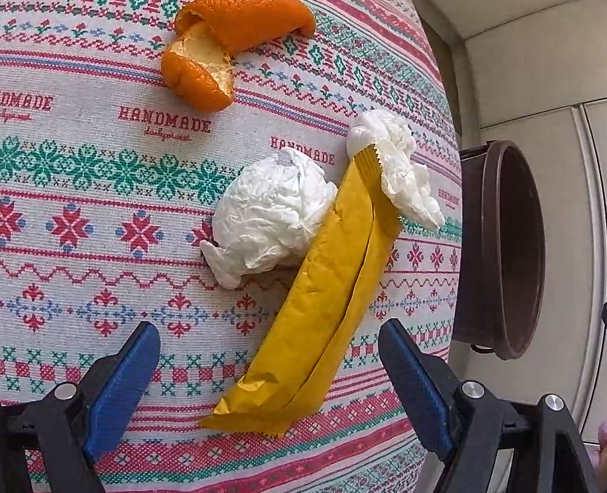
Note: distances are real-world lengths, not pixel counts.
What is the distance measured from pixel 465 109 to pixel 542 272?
2.168 ft

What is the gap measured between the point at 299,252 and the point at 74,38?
141mm

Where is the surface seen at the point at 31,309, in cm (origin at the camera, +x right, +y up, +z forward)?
(-10.0, -2.4, 8.5)

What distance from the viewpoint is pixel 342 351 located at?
136mm

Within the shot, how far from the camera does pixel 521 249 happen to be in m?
0.421

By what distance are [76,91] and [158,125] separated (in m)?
0.041

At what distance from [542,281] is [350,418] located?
405 millimetres

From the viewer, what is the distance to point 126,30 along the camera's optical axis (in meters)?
0.105

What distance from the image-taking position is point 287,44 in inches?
6.33

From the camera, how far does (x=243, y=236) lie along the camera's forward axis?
0.116 metres

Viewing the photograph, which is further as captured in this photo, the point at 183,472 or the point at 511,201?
the point at 511,201

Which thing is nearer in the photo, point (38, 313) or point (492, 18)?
point (38, 313)

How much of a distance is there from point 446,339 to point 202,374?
0.663ft

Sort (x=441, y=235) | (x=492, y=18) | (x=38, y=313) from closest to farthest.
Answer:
1. (x=38, y=313)
2. (x=441, y=235)
3. (x=492, y=18)

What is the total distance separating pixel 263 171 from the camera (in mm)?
121

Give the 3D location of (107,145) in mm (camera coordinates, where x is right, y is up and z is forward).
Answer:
(-77, 41, 105)

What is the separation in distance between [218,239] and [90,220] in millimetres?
52

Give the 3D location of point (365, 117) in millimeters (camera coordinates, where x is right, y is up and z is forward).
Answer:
(34, 67, 156)

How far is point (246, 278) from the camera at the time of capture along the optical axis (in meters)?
0.139

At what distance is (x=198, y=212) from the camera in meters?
0.127

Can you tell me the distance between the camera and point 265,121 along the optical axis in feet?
0.483

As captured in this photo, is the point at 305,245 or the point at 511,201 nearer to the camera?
the point at 305,245

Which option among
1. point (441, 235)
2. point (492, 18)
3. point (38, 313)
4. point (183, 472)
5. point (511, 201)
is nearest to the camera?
point (38, 313)
